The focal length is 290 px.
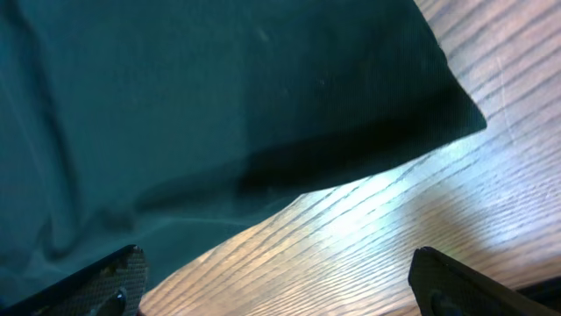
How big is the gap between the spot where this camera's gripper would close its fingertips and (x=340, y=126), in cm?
9.8

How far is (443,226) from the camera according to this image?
192 millimetres

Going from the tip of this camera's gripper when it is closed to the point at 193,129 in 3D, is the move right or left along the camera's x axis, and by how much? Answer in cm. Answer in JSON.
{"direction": "left", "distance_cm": 5.5}

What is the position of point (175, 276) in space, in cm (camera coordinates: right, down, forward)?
(-9.5, 11.2, 26.4)

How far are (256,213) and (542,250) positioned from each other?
0.195m

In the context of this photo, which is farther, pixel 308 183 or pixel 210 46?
pixel 308 183

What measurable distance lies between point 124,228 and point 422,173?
9.13 inches

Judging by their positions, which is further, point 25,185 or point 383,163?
point 25,185

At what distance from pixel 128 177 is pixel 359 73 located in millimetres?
179

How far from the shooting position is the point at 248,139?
0.182m

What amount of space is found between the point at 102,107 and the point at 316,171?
0.148 m

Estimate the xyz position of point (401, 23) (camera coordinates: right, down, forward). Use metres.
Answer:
(0.061, -0.065, 0.138)

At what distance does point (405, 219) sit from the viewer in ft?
0.637

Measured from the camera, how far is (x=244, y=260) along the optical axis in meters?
0.239

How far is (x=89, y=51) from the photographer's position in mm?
169

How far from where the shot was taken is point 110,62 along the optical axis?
171mm

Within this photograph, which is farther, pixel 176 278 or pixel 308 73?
pixel 176 278

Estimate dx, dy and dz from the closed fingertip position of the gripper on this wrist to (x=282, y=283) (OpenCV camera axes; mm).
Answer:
(4, 75, 151)

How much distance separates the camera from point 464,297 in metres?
0.070

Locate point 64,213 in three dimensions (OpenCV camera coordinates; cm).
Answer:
(-18.4, 4.9, 24.3)

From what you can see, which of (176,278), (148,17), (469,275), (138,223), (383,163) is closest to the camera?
(469,275)

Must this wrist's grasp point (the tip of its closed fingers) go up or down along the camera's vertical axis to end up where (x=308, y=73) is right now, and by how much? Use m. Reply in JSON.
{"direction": "up", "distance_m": 0.081}

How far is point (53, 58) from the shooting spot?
17.6 centimetres

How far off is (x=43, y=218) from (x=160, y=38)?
20.9 cm

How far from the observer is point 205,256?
24.4 cm

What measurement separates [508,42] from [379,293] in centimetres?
19.6

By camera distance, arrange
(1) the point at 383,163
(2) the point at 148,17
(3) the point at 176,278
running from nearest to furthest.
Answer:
(2) the point at 148,17, (1) the point at 383,163, (3) the point at 176,278
